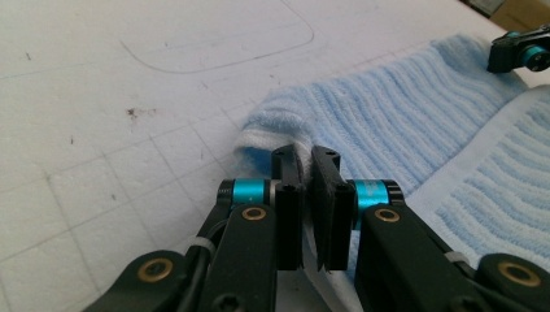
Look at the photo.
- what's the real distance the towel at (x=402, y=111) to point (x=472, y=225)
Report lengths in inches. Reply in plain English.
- I'd say 3.1 inches.
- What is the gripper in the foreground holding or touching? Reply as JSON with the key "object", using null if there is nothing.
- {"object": "towel"}
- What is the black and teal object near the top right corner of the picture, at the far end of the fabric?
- Part of another robot gripper
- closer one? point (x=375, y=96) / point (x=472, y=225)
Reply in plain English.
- point (x=472, y=225)
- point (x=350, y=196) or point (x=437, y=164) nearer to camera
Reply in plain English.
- The nearer one is point (x=350, y=196).
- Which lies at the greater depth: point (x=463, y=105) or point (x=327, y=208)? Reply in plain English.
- Point (x=463, y=105), I'd say.
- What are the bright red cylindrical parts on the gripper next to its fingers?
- They're teal blue, not red.
